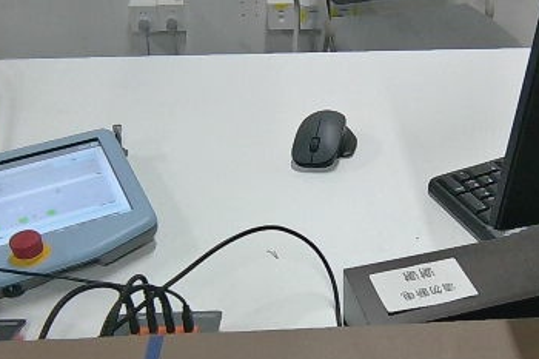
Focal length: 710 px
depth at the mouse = 85 centimeters
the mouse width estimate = 8 centimeters
